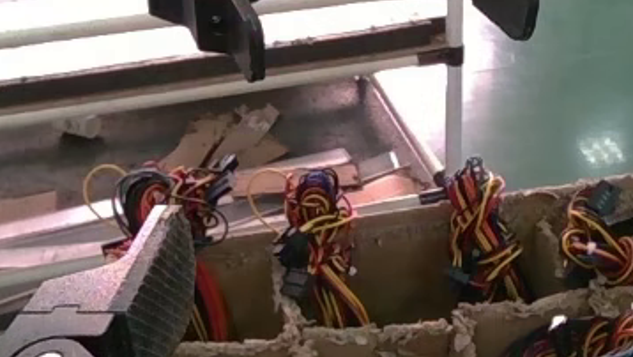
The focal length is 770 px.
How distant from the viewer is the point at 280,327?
0.522 metres

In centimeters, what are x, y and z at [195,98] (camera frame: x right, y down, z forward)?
(-17.0, -11.5, 112.4)

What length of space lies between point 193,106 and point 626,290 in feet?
4.810

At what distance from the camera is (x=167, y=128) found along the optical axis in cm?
176.0

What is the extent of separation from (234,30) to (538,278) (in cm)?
32.2

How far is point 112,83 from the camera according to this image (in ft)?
3.625

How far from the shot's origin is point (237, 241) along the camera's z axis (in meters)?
0.499

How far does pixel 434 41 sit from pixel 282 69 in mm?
235

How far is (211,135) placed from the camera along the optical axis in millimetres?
1699

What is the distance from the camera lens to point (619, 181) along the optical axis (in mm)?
524

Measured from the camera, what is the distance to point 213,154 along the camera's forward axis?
64.20 inches

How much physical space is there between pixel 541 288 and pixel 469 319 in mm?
93

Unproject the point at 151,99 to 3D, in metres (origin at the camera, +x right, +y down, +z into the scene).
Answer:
(-0.229, -0.110, 1.109)

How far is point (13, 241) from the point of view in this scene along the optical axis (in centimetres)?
141.9

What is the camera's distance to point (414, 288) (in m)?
0.528

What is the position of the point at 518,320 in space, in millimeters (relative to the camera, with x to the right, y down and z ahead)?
(120, 84, 447)

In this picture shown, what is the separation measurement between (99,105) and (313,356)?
0.760m

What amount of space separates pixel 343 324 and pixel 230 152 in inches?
46.07
